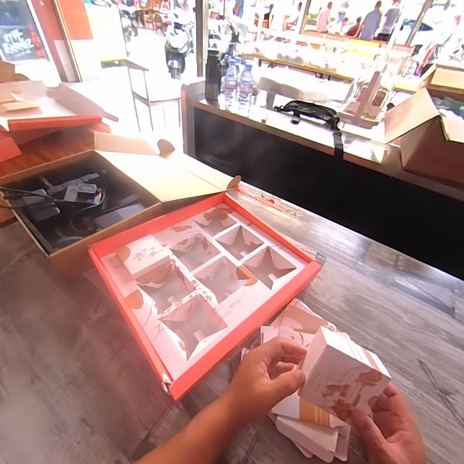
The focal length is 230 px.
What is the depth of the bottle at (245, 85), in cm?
110.7
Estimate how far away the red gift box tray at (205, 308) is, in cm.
52.7
